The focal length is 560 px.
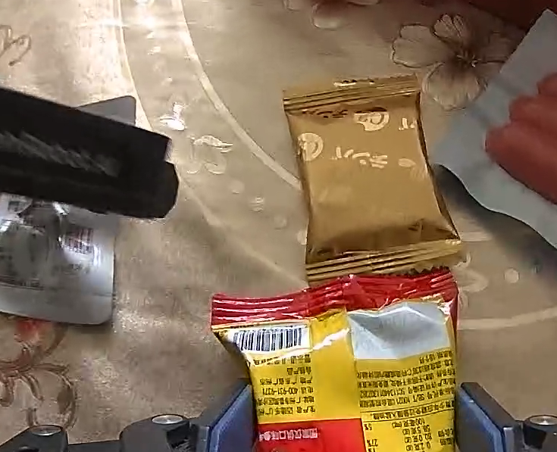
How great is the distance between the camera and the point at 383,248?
174 mm

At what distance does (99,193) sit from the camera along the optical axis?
11.6 cm

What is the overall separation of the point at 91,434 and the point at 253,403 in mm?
75

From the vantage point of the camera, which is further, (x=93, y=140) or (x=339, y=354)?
(x=339, y=354)

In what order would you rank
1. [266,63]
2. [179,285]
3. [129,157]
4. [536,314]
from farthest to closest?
[266,63]
[179,285]
[536,314]
[129,157]

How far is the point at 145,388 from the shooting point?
173 mm

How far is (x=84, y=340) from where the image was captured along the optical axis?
183 mm

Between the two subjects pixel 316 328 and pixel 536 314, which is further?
pixel 536 314

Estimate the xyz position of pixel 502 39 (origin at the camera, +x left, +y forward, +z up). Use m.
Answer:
(-0.089, 0.209, 0.078)

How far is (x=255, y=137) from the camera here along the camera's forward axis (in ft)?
0.671

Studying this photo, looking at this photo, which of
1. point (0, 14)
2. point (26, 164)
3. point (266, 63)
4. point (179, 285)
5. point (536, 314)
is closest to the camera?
point (26, 164)

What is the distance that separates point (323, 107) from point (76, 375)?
0.412 feet

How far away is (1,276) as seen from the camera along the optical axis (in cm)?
19.5

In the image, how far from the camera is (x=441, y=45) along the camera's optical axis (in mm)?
211

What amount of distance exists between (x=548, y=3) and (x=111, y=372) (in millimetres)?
208

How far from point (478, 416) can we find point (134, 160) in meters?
0.090

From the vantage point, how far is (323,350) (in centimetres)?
13.0

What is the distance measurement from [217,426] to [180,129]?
5.22 inches

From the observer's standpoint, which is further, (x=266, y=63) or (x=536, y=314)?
(x=266, y=63)

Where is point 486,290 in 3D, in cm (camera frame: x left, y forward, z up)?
(-6.6, 17.0, -2.0)

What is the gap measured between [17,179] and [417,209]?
0.120 metres

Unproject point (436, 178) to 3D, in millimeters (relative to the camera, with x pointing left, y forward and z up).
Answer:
(-54, 187, 17)

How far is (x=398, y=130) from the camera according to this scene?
0.186 m
